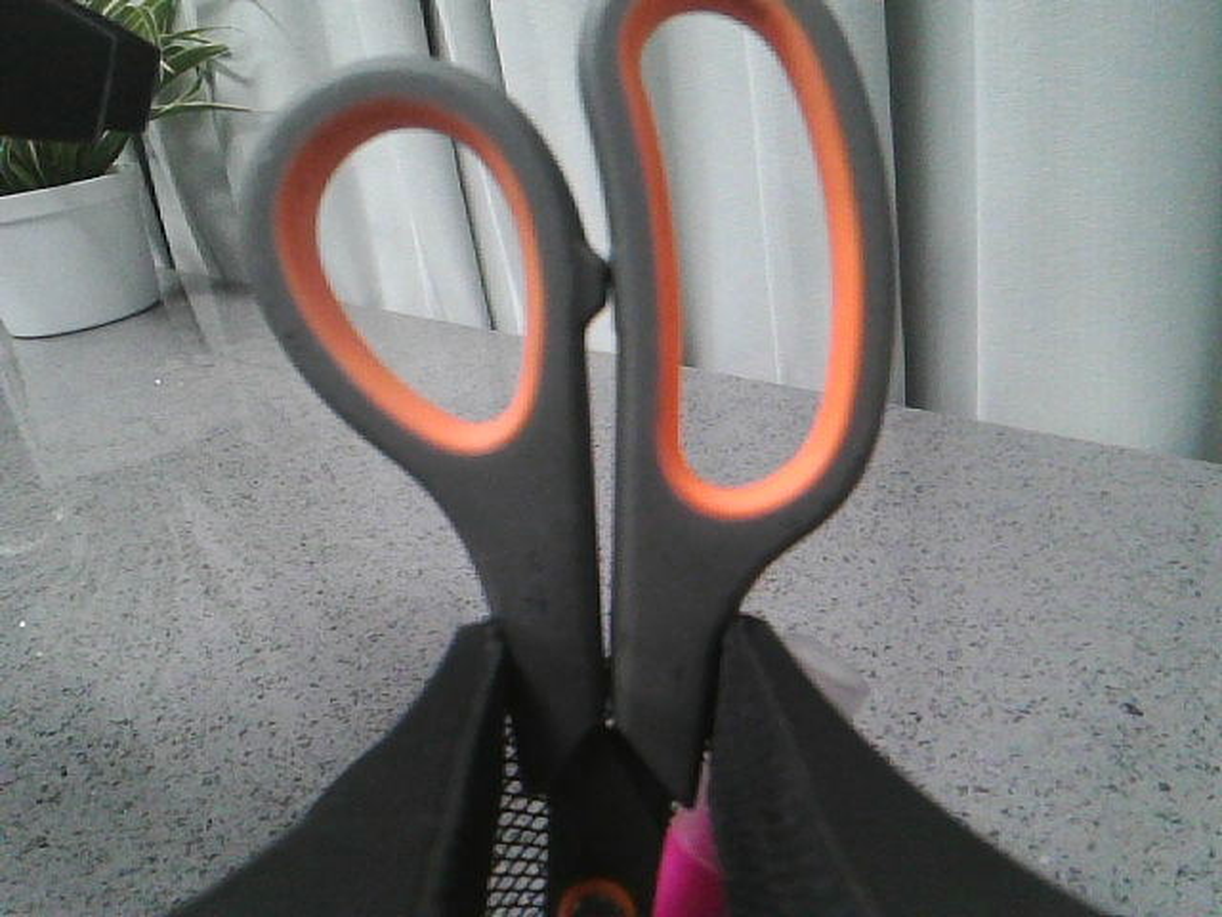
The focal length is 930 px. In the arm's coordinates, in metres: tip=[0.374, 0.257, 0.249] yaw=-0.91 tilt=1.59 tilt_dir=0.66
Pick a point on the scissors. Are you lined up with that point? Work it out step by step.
Scissors: pixel (575, 537)
Going straight down, the gripper lands at: (623, 692)
Error right in the image ≈ -0.002 m
Error up in the image ≈ -0.010 m, after correcting for the viewing angle (in raw pixels, the point is above the landing spot)
Image right, in the arm's axes = (cos(yaw), sin(yaw)) = (cos(-0.91), sin(-0.91)) = (0.614, -0.790)
Image up, in the arm's axes = (-sin(yaw), cos(yaw)) = (0.790, 0.614)
Move = error right × image right + error up × image up = -0.002 × (0.614, -0.790) + (-0.010) × (0.790, 0.614) = (-0.009, -0.005) m
Target = tip + move = (0.374, 0.257) + (-0.009, -0.005) = (0.365, 0.252) m
Distance to move = √((-0.009)² + (-0.005)²) = 0.010 m
Lined up (within 0.02 m)? 0.010 < 0.02, so yes
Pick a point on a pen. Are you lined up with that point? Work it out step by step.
Pen: pixel (692, 870)
Going straight down, the gripper lands at: (623, 692)
Error right in the image ≈ 0.004 m
Error up in the image ≈ 0.003 m
Image right, in the arm's axes = (cos(yaw), sin(yaw)) = (cos(-0.91), sin(-0.91)) = (0.614, -0.790)
Image up, in the arm's axes = (-sin(yaw), cos(yaw)) = (0.790, 0.614)
Move = error right × image right + error up × image up = 0.004 × (0.614, -0.790) + 0.003 × (0.790, 0.614) = (0.005, -0.001) m
Target = tip + move = (0.374, 0.257) + (0.005, -0.001) = (0.379, 0.256) m
Distance to move = √(0.005² + (-0.001)²) = 0.005 m
Lined up (within 0.02 m)? 0.005 < 0.02, so yes
